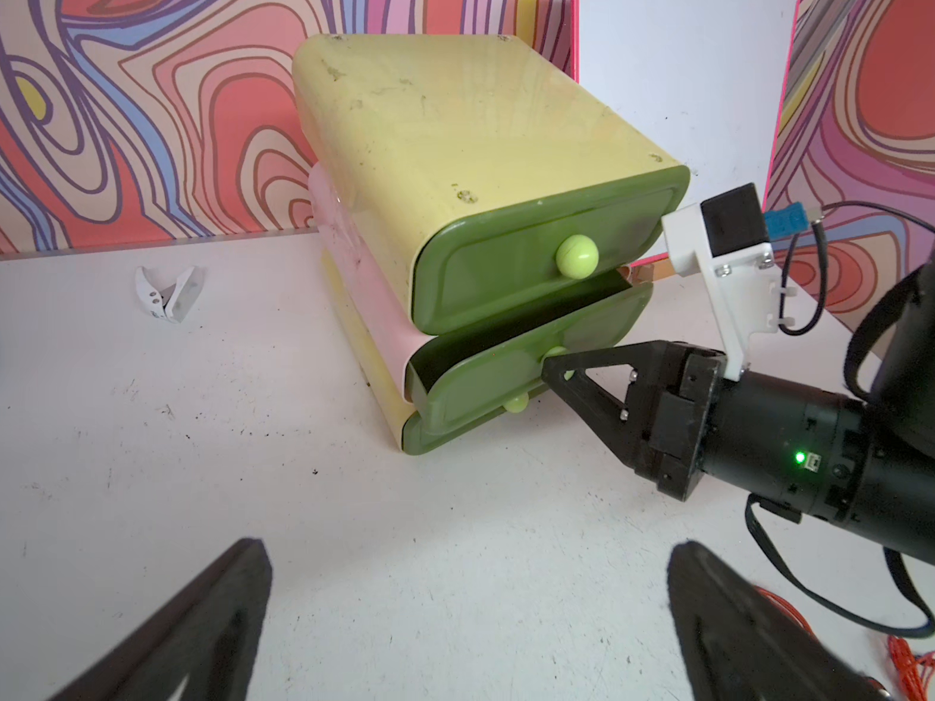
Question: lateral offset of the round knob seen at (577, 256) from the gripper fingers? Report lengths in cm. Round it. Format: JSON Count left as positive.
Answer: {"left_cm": -6}

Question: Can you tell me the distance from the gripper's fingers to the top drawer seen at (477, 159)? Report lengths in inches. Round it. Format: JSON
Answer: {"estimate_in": 7}

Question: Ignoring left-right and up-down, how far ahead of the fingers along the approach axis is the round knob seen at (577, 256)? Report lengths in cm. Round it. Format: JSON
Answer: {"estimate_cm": 15}

